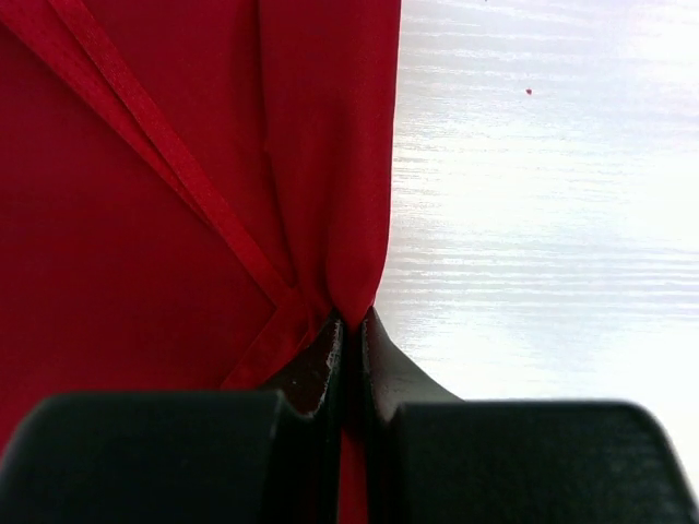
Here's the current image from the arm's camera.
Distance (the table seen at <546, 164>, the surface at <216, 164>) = 123 mm
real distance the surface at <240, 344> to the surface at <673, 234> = 173 mm
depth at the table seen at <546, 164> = 163 mm
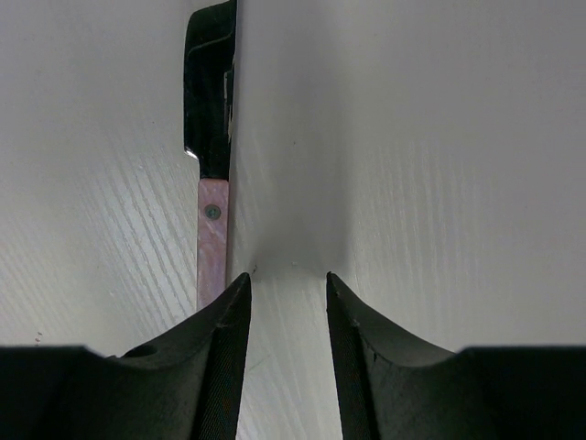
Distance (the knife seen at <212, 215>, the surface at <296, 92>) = 57 mm
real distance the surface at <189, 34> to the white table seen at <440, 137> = 100 mm
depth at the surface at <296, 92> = 131 mm
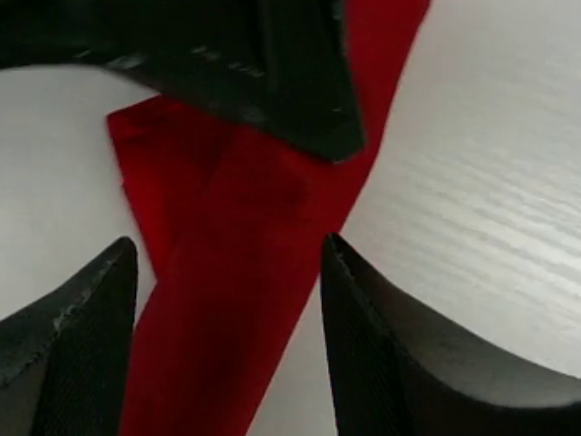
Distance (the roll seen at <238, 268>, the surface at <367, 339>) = 93 mm
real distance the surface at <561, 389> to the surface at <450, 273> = 131 mm
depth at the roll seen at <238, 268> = 189 mm
